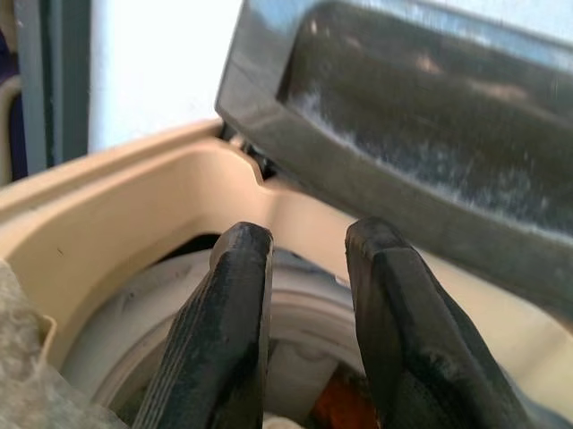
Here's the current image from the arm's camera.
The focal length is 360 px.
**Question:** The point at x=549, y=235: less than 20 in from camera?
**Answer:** Yep

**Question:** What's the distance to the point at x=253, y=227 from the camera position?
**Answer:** Roughly 94 mm

